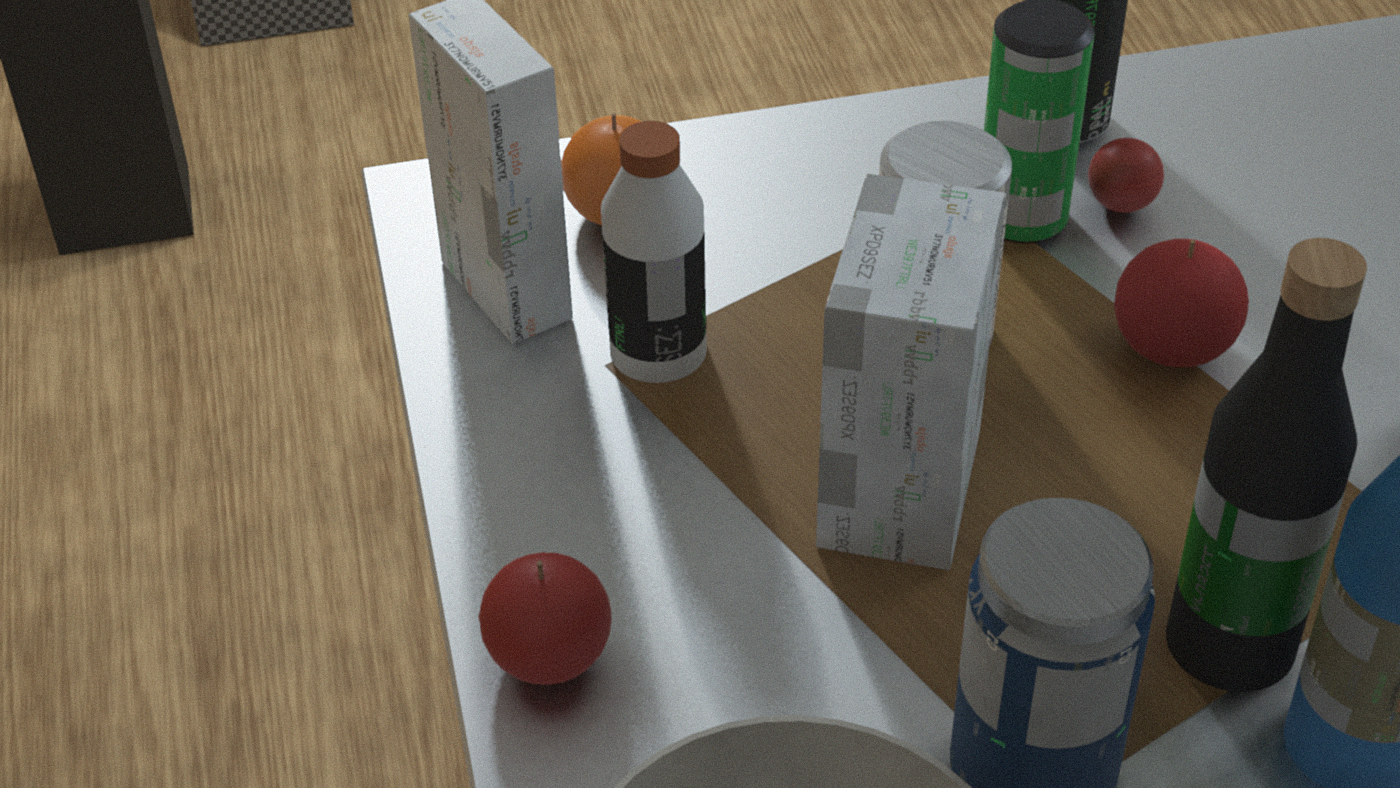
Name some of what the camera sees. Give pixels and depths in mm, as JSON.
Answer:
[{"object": "jar", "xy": [1052, 648], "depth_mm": 802}, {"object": "bottle", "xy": [654, 259], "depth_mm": 1035}]

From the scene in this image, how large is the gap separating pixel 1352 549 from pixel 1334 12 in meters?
2.045

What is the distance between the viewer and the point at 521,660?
0.920m

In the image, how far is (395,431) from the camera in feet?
7.110

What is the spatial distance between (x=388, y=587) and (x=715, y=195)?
91.3cm

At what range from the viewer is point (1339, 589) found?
33.03 inches

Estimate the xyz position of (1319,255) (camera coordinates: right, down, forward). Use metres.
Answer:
(0.242, -0.054, 0.805)

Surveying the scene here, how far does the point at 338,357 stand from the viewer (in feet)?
7.386

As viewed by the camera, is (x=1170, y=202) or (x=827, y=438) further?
(x=1170, y=202)

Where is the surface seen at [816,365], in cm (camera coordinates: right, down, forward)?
(6.2, -1.5, 110.2)

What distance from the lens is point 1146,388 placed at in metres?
1.086

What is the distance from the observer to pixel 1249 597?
0.897 m

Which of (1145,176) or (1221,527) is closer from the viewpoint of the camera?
(1221,527)

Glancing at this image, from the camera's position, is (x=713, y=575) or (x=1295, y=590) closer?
(x=1295, y=590)

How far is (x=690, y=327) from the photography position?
107.7cm

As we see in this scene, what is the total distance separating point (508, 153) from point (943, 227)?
0.233 m

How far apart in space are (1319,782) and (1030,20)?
16.84 inches

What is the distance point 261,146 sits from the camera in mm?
2529
